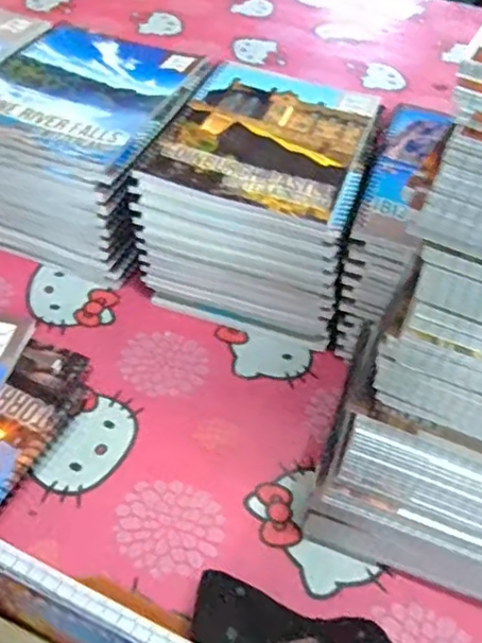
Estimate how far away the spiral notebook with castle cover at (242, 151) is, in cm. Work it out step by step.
Endpoints: (144, 152), (353, 201)
Real size ~ 17.1 cm
Size in pixels = sqrt((353 - 144)**2 + (201 - 152)**2) = 215 px
Focal length ~ 670 px
Depth = focal length * real size / size in pixels = 670 * 17.1 / 215 = 53.3 cm
